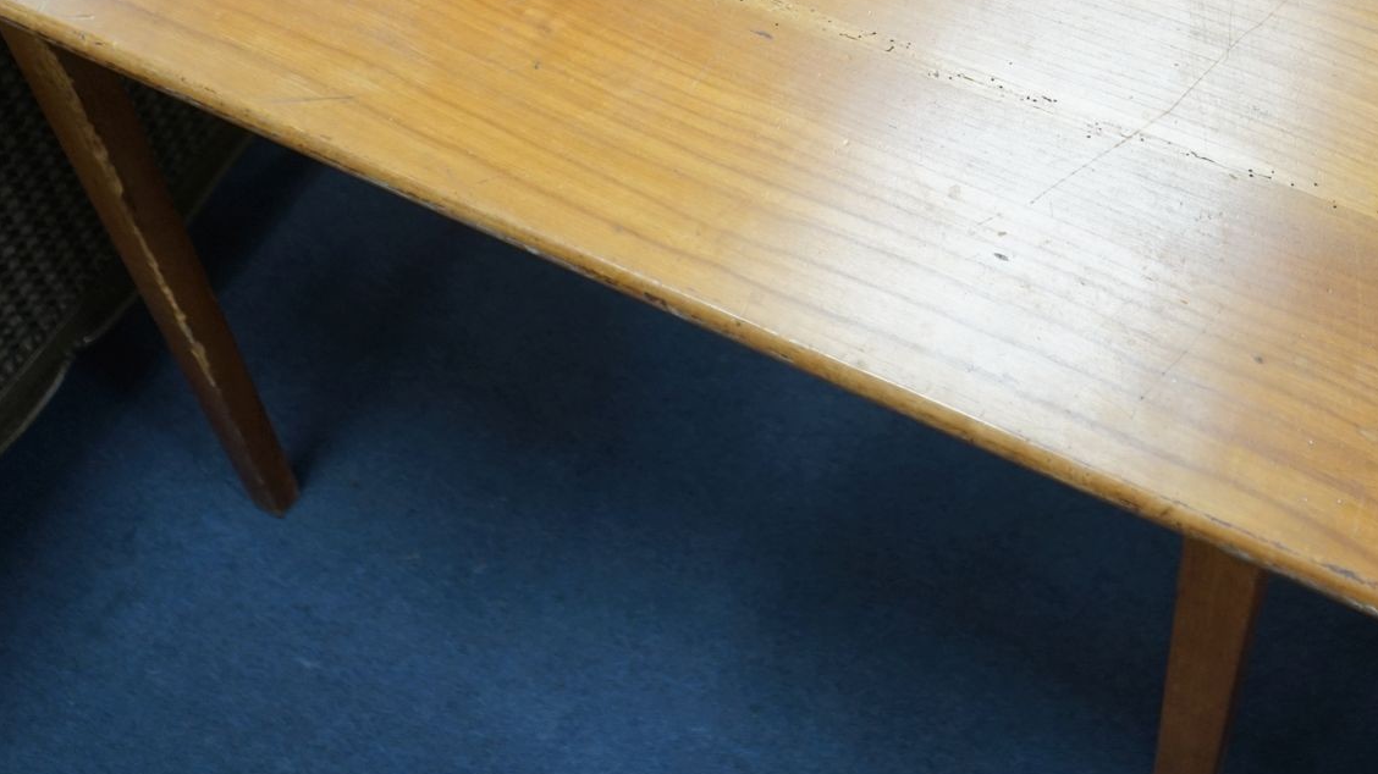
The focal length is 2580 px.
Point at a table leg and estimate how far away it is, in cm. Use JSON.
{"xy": [156, 250], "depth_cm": 175.1}
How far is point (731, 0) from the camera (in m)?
1.407
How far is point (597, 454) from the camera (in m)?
2.022
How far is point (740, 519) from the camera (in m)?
1.979
